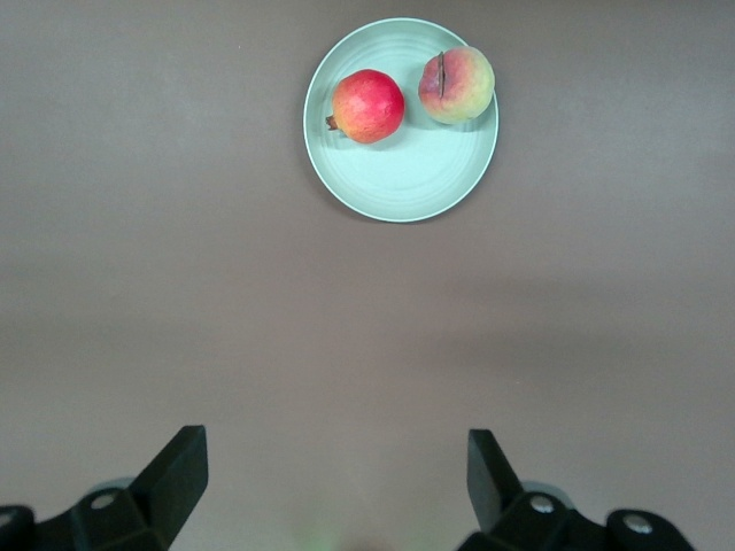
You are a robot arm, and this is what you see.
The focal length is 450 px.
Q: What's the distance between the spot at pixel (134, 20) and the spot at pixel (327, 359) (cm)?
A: 47.0 centimetres
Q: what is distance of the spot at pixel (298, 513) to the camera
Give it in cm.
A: 64.1 centimetres
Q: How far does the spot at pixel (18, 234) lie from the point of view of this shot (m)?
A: 0.562 metres
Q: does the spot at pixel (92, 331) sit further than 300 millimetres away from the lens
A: yes
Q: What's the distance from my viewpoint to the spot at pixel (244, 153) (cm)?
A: 54.5 centimetres
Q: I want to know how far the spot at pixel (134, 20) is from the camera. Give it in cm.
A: 51.0 centimetres
